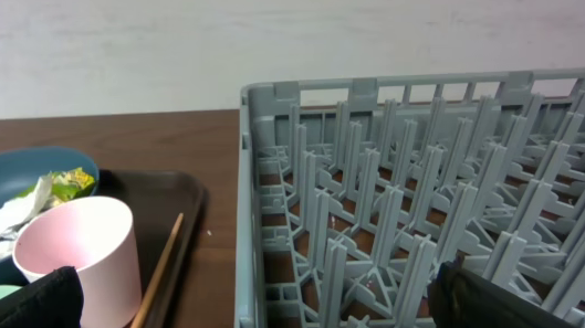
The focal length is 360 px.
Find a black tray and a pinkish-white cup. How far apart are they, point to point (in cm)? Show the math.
Black tray: at (160, 194), depth ≈ 41.4 cm
Pinkish-white cup: at (80, 235), depth ≈ 27.4 cm
Offset across the image ≈ 3.4 cm
Depth offset = 41.4 - 27.4 = 14.0 cm
Total distance = √(offset across the image² + depth offset²) = √(3.4² + 14.0²) = 14.4 cm
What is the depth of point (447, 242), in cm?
27.9
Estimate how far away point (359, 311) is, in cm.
26.4
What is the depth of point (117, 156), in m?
0.499
